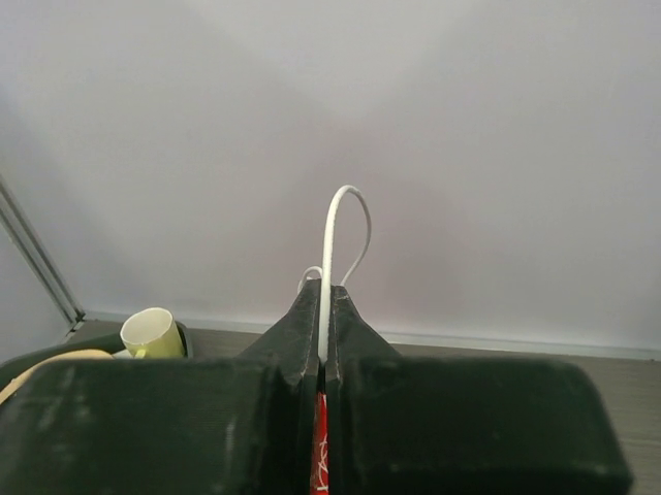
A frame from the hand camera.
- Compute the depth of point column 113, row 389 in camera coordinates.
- 3.2 cm
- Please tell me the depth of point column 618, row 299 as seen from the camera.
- 64.8 cm
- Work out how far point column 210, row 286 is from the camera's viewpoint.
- 78.1 cm
